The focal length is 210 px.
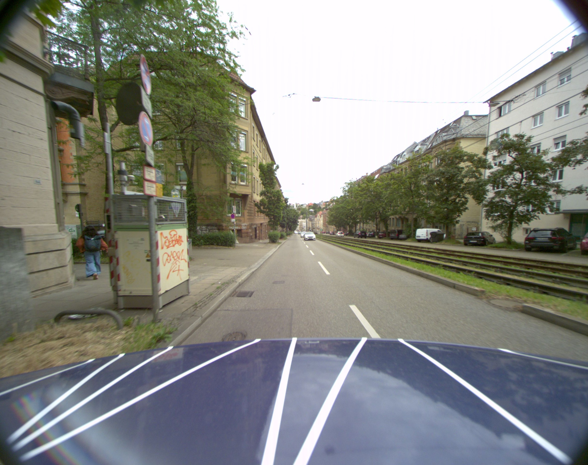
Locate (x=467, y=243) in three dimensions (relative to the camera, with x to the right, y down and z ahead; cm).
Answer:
(1691, 86, 2028)

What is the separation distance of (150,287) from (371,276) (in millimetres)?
6777

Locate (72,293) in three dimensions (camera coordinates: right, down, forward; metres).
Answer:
(-5.58, 1.46, 5.17)

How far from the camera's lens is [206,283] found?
6241mm

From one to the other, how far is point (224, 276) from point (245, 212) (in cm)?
1604

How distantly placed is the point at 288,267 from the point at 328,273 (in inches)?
75.6

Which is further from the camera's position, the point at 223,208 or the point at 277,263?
the point at 223,208

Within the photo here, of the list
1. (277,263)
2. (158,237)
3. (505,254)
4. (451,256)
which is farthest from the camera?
(505,254)

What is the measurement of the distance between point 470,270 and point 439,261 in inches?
70.5

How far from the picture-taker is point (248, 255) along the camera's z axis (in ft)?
45.9

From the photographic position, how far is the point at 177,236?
13.5ft

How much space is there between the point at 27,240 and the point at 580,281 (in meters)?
14.1

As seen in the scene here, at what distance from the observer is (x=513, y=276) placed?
21.7 ft

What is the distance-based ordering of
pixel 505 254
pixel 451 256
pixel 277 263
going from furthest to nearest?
1. pixel 505 254
2. pixel 451 256
3. pixel 277 263

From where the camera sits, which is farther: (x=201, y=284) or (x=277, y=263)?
(x=277, y=263)

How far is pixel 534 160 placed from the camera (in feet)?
46.3

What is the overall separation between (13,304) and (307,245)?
24063 mm

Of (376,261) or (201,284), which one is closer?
(201,284)

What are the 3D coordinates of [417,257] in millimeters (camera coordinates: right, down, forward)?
(6835, 1280, 11524)

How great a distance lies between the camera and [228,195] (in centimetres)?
2025

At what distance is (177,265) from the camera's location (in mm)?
4152

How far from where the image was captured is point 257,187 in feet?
93.8

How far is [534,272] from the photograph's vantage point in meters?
7.35
